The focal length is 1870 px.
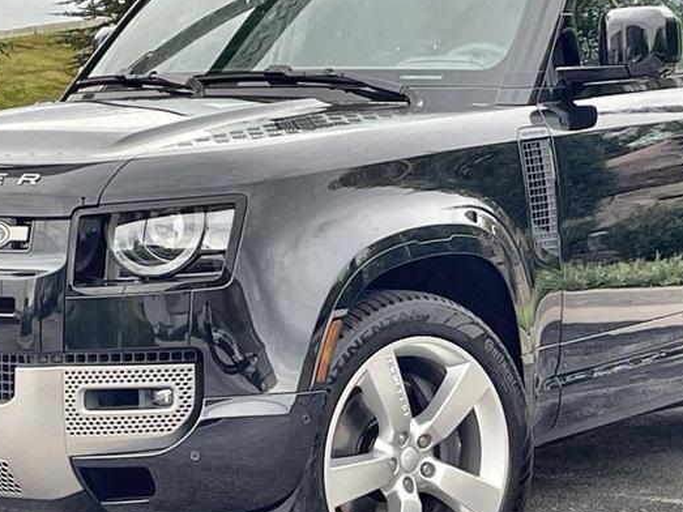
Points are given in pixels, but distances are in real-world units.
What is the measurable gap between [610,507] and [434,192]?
1.81 meters

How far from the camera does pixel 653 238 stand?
5.73m

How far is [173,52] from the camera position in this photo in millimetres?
6152

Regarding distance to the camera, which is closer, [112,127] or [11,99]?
[112,127]

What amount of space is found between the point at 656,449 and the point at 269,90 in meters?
2.60

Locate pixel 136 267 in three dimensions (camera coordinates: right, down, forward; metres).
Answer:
(-0.48, 0.03, 4.42)

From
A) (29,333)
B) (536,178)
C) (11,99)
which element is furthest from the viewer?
(11,99)

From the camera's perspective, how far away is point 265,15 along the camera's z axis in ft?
19.7

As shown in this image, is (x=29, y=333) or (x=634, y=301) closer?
(x=29, y=333)

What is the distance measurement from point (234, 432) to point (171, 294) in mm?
360

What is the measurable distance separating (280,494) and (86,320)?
2.06 ft

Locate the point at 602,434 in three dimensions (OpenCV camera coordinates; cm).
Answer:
(106, 73, 765)

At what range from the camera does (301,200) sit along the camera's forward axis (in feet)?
15.0

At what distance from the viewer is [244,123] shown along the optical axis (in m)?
4.90

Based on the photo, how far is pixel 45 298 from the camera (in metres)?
4.38

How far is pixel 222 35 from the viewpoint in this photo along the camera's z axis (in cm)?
604

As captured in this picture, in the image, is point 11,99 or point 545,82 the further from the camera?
point 11,99

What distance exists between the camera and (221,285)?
14.4 ft

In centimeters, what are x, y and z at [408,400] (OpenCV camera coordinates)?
(17, 38, 488)

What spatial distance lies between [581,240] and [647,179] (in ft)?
1.36

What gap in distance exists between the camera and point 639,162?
5.69 meters

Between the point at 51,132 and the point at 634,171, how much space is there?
1.86 m

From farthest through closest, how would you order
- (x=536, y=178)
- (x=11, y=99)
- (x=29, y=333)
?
(x=11, y=99) → (x=536, y=178) → (x=29, y=333)
